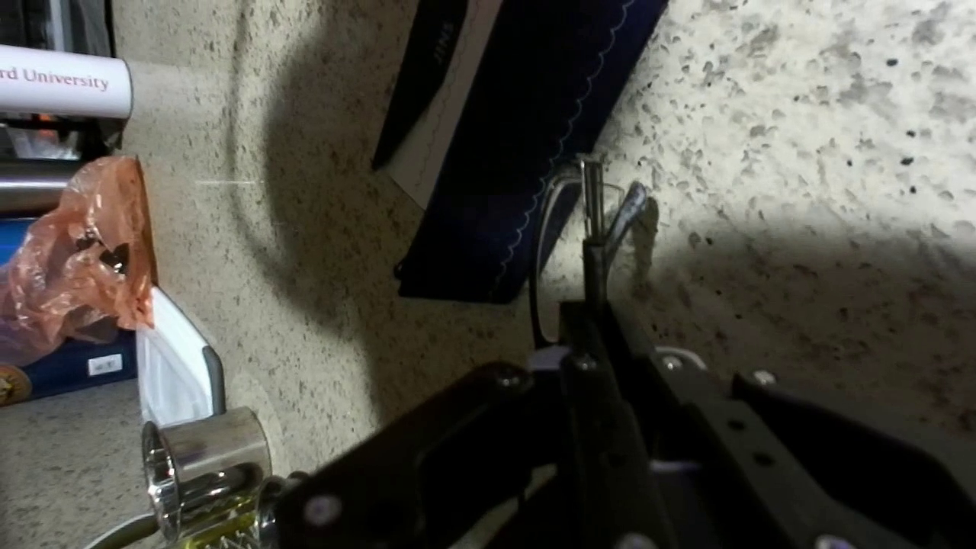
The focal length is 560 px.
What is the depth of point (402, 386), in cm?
35.0
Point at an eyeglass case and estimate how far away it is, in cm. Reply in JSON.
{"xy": [527, 145], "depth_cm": 21.1}
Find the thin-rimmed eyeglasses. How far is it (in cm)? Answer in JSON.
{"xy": [535, 266], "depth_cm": 24.3}
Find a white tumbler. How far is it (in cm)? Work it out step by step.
Position in the image: (61, 84)
Endpoints: (64, 116), (67, 52)
Span in pixels = sqrt((67 - 64)^2 + (116 - 52)^2) = 64 px
True span ≈ 7.3 cm
Depth = focal length * true span / span in pixels = 560 * 7.3 / 64 = 63.9 cm
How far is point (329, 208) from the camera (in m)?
0.386
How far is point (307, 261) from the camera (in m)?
0.422
